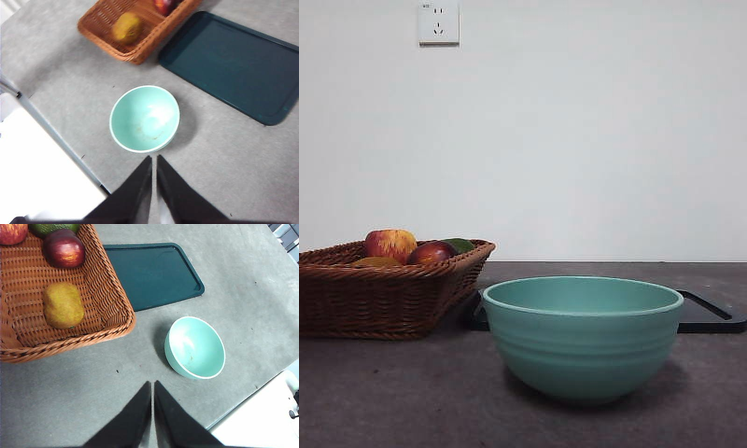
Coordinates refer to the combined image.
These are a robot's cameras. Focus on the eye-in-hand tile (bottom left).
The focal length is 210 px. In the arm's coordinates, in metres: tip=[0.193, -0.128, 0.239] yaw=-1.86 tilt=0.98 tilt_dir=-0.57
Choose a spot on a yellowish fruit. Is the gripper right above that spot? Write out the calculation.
Yellowish fruit: at (63, 306)
Going straight down, the gripper lands at: (92, 436)
Gap right in the picture ≈ -0.074 m
Gap up in the picture ≈ 0.152 m
Picture right, in the arm's axes = (cos(yaw), sin(yaw)) = (cos(-1.86), sin(-1.86)) = (-0.285, -0.958)
Picture up, in the arm's axes = (-sin(yaw), cos(yaw)) = (0.958, -0.285)
Move = gap right * picture right + gap up * picture up = -0.074 * (-0.285, -0.958) + 0.152 * (0.958, -0.285) = (0.167, 0.028) m
New position = tip + move = (0.193, -0.128) + (0.167, 0.028) = (0.360, -0.100) m
Distance to move = sqrt(0.167^2 + 0.028^2) = 0.169 m
Lined up (within 0.02 m)? 0.169 >= 0.02, so no
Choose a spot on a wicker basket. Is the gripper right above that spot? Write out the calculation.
Wicker basket: at (28, 341)
Going straight down, the gripper lands at: (92, 436)
Gap right in the picture ≈ -0.111 m
Gap up in the picture ≈ 0.115 m
Picture right, in the arm's axes = (cos(yaw), sin(yaw)) = (cos(-1.86), sin(-1.86)) = (-0.285, -0.958)
Picture up, in the arm's axes = (-sin(yaw), cos(yaw)) = (0.958, -0.285)
Move = gap right * picture right + gap up * picture up = -0.111 * (-0.285, -0.958) + 0.115 * (0.958, -0.285) = (0.142, 0.074) m
New position = tip + move = (0.193, -0.128) + (0.142, 0.074) = (0.335, -0.054) m
Distance to move = sqrt(0.142^2 + 0.074^2) = 0.160 m
Lined up (within 0.02 m)? 0.160 >= 0.02, so no
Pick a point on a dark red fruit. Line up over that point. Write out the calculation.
Dark red fruit: at (64, 248)
Going straight down, the gripper lands at: (92, 436)
Gap right in the picture ≈ -0.095 m
Gap up in the picture ≈ 0.256 m
Picture right, in the arm's axes = (cos(yaw), sin(yaw)) = (cos(-1.86), sin(-1.86)) = (-0.285, -0.958)
Picture up, in the arm's axes = (-sin(yaw), cos(yaw)) = (0.958, -0.285)
Move = gap right * picture right + gap up * picture up = -0.095 * (-0.285, -0.958) + 0.256 * (0.958, -0.285) = (0.272, 0.018) m
New position = tip + move = (0.193, -0.128) + (0.272, 0.018) = (0.465, -0.110) m
Distance to move = sqrt(0.272^2 + 0.018^2) = 0.273 m
Lined up before moving (within 0.02 m)? 0.273 >= 0.02, so no
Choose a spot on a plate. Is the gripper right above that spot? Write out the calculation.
Plate: at (152, 273)
Going straight down, the gripper lands at: (92, 436)
Gap right in the picture ≈ 0.078 m
Gap up in the picture ≈ 0.339 m
Picture right, in the arm's axes = (cos(yaw), sin(yaw)) = (cos(-1.86), sin(-1.86)) = (-0.285, -0.958)
Picture up, in the arm's axes = (-sin(yaw), cos(yaw)) = (0.958, -0.285)
Move = gap right * picture right + gap up * picture up = 0.078 * (-0.285, -0.958) + 0.339 * (0.958, -0.285) = (0.303, -0.171) m
New position = tip + move = (0.193, -0.128) + (0.303, -0.171) = (0.496, -0.299) m
Distance to move = sqrt(0.303^2 + (-0.171)^2) = 0.348 m
Lined up (within 0.02 m)? 0.348 >= 0.02, so no
